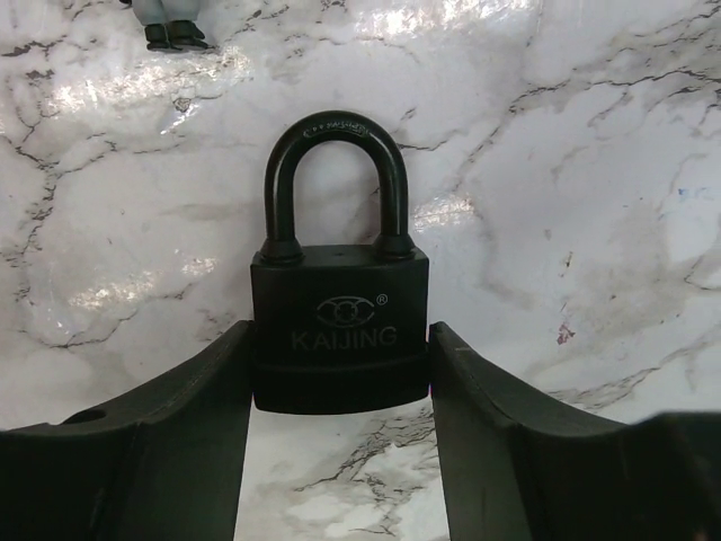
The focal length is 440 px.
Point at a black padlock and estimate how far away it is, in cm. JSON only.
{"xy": [339, 338], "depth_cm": 13.0}
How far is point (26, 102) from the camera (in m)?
0.12
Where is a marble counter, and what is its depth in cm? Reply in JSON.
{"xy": [586, 169], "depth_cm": 14.7}
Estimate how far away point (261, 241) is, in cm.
14.4
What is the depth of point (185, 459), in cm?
8.2
